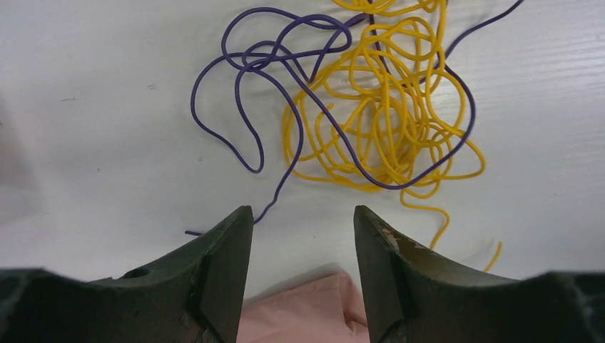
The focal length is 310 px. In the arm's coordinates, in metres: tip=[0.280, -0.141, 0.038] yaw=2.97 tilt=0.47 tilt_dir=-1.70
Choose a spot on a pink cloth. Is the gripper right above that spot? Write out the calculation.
Pink cloth: at (314, 314)
Spot straight below the gripper: (305, 184)
Error right in the image ≈ 0.006 m
Error up in the image ≈ -0.085 m
Image right, in the arm's axes = (cos(yaw), sin(yaw)) = (cos(2.97), sin(2.97)) = (-0.985, 0.171)
Image up, in the arm's axes = (-sin(yaw), cos(yaw)) = (-0.171, -0.985)
Move = error right × image right + error up × image up = 0.006 × (-0.985, 0.171) + (-0.085) × (-0.171, -0.985) = (0.009, 0.085) m
Goal = tip + move = (0.280, -0.141) + (0.009, 0.085) = (0.289, -0.056) m
Distance to move = √(0.009² + 0.085²) = 0.085 m
Lined up (within 0.02 m)? 0.085 ≥ 0.02, so no
